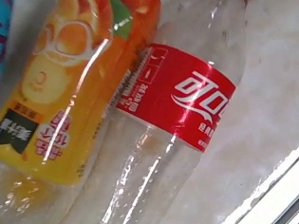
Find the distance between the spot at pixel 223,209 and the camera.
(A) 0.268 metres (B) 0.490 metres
(A) 0.268 metres

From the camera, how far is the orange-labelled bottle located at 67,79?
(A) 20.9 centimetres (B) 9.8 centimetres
(A) 20.9 centimetres

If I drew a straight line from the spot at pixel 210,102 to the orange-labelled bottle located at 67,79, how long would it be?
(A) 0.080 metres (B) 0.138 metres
(A) 0.080 metres

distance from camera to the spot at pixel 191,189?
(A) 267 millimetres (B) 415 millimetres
(A) 267 millimetres

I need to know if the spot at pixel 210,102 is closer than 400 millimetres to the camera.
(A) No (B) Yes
(B) Yes

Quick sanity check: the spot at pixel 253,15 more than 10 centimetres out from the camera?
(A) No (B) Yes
(B) Yes

